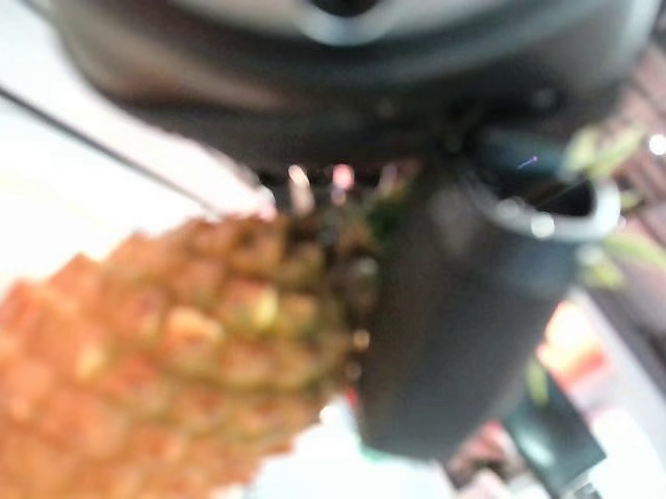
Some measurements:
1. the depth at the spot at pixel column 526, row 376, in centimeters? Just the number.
6.7
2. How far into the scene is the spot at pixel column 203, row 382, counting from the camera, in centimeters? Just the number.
8.6
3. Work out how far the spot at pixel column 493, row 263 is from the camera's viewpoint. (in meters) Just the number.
0.052
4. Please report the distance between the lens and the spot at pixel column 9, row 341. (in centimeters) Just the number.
8.1
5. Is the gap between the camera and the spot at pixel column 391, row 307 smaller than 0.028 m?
no
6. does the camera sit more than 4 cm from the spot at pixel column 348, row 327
yes
